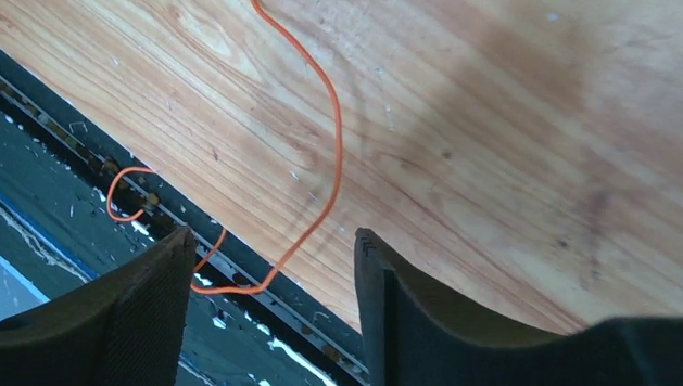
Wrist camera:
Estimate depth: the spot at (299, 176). Roughly 179 mm
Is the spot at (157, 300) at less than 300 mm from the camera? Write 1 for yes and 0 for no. 1
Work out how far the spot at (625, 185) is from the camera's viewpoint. Roughly 138 mm
